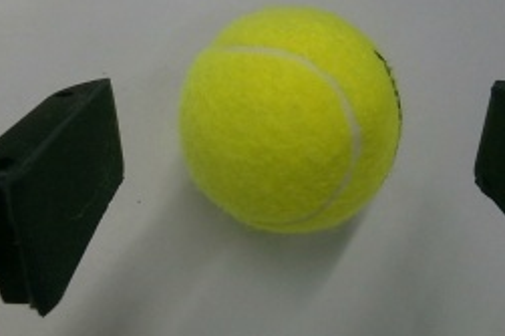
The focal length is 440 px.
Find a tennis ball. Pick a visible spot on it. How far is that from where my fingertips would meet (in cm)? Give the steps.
Where the fingertips would meet: pixel (290, 122), depth ~ 10.8 cm
Tennis ball: pixel (290, 111), depth ~ 10.4 cm
Ahead = object depth - fingertip depth = 10.4 - 10.8 = -0.4 cm
Right of the fingertips ~ 0.0 cm
Down from the fingertips ~ -0.2 cm
Straight-line distance = sqrt(ahead**2 + right**2 + down**2) = sqrt((-0.4)**2 + 0.0**2 + (-0.2)**2) = 0.4 cm
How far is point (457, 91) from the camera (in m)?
0.20
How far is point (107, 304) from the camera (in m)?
0.13
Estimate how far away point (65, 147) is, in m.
0.08
